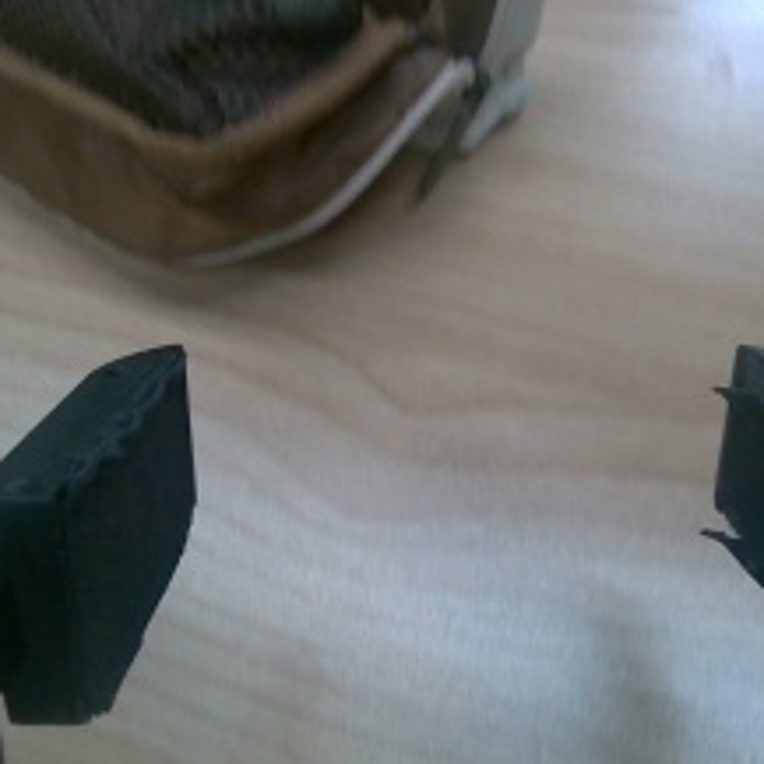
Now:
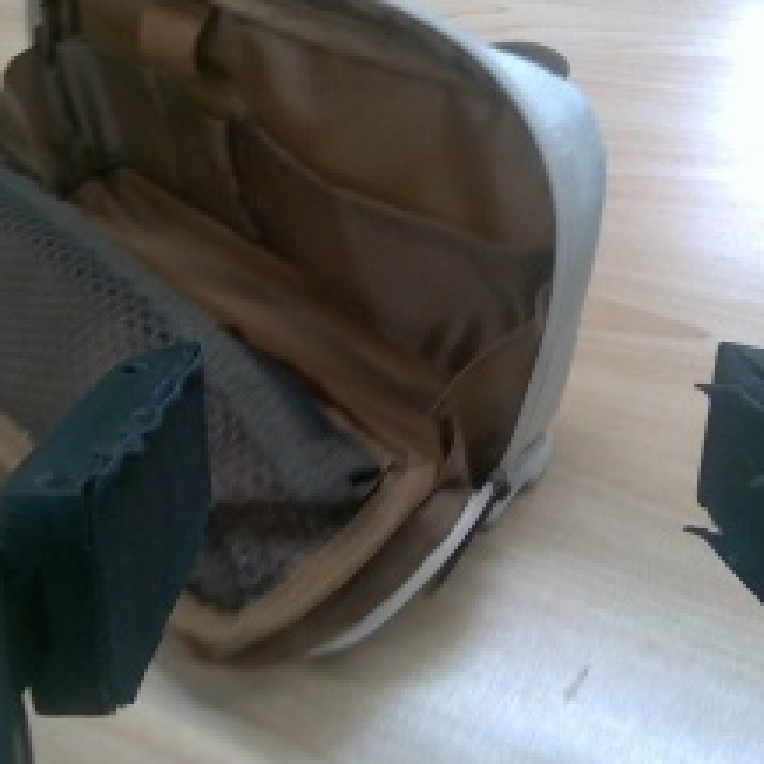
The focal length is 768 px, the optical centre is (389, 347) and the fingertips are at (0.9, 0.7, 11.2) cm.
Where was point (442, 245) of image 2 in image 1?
out of view
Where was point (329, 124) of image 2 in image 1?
out of view
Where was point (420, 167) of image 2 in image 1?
out of view
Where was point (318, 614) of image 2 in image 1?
[302, 145]
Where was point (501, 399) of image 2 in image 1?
out of view
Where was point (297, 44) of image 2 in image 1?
out of view
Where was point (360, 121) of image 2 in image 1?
out of view
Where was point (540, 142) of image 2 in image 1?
out of view
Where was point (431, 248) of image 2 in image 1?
out of view
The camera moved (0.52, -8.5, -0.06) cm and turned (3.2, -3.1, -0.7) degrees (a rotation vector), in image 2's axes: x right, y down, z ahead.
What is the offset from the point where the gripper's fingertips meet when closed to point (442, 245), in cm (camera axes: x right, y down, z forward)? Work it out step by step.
Same point in image 1: out of view, so can't triangulate
Estimated depth: about 19.9 cm
Right of the camera = (x - centre x) * depth / focal length = (442 - 389) * 19.9 / 768 = 1.4 cm
Down from the camera = (y - centre y) * depth / focal length = (245 - 347) * 19.9 / 768 = -2.6 cm
From the fingertips = (right, down, depth) - fingertips = (1.4, -2.6, 19.9) - (0.9, 0.7, 11.2) = (0.5, -3.3, 8.7) cm
Between the fingers? no
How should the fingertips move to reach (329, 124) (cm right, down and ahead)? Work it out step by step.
Same point in image 1: out of view, so can't triangulate
Estimated depth: about 20.6 cm
Right of the camera = (x - centre x) * depth / focal length = (329 - 389) * 20.6 / 768 = -1.6 cm
Down from the camera = (y - centre y) * depth / focal length = (124 - 347) * 20.6 / 768 = -6.0 cm
From the fingertips = (right, down, depth) - fingertips = (-1.6, -6.0, 20.6) - (0.9, 0.7, 11.2) = (-2.5, -6.7, 9.4) cm
Between the fingers? no
